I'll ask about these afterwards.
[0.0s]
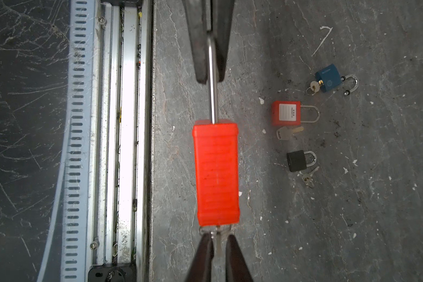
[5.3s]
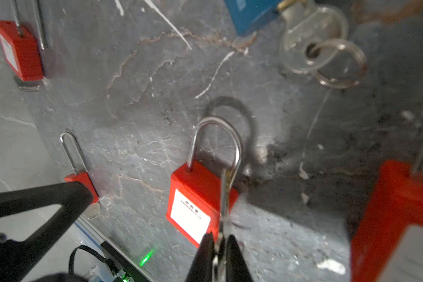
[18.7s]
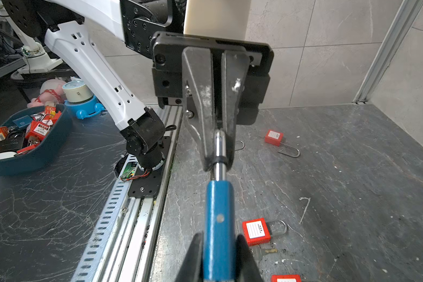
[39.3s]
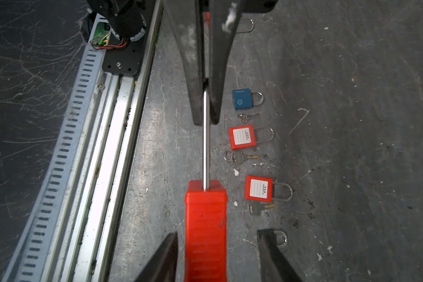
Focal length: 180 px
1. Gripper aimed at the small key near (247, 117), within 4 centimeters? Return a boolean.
False
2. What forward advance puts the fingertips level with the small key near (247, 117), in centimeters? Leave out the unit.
28.1
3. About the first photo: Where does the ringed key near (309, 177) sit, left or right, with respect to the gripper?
right
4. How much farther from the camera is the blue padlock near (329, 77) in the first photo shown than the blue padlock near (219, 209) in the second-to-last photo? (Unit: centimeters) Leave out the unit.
24.9
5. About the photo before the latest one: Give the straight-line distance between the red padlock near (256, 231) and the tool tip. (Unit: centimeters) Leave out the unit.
29.2
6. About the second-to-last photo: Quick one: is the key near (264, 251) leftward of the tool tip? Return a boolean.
False
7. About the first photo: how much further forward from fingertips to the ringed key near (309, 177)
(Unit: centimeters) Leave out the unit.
20.3
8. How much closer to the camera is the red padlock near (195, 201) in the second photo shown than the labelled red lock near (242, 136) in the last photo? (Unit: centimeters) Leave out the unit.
23.2
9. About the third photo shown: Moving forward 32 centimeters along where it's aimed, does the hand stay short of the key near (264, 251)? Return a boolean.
False
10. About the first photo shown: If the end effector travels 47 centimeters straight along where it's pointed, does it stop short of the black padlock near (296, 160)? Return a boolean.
False
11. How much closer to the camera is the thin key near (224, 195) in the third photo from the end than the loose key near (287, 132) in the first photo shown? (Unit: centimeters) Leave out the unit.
23.8
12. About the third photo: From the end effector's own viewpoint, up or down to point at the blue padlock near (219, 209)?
up
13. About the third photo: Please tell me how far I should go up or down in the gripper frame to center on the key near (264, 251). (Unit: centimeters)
24.5 down
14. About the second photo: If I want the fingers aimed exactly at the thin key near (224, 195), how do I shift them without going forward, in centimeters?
0.4 to the right / 1.9 up
